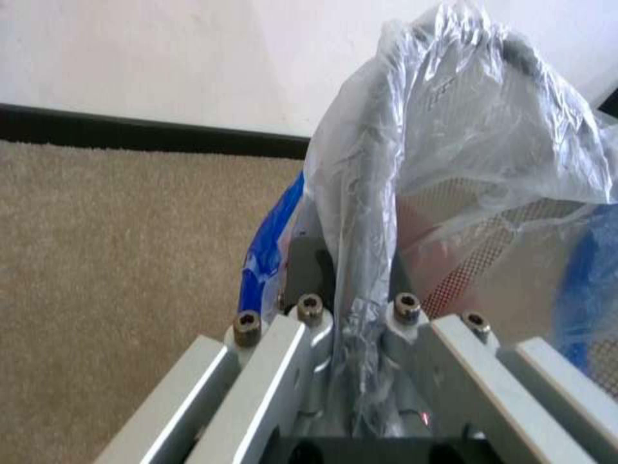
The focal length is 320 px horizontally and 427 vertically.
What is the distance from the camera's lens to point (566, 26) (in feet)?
2.49

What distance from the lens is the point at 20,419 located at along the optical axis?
14.14 inches

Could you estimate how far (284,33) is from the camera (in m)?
0.55

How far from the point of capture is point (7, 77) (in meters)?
0.46

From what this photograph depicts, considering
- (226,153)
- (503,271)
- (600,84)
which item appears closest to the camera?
(503,271)

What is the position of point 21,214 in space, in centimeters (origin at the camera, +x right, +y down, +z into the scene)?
(-43.2, -1.8, 46.5)

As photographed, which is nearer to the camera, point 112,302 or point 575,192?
point 575,192

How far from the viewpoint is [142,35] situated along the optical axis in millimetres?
478

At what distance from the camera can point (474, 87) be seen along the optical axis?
149 mm

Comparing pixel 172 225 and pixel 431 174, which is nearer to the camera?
pixel 431 174

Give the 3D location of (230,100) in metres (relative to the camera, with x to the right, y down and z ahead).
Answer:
(-0.150, -0.186, 0.595)

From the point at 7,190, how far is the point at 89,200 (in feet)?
0.34

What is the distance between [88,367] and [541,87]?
1.677ft

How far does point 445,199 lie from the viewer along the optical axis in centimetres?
18.9

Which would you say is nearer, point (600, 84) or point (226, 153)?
point (226, 153)

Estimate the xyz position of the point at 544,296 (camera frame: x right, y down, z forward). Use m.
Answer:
(0.151, 0.031, 0.200)

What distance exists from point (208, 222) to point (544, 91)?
1.721ft

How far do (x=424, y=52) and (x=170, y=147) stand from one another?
1.910ft

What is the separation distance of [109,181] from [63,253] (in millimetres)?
123

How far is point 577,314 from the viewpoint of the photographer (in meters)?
0.19

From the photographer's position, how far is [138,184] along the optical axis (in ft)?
1.85

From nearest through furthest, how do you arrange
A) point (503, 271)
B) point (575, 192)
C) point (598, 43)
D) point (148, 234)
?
point (575, 192) < point (503, 271) < point (148, 234) < point (598, 43)

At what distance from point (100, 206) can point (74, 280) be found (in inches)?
4.26
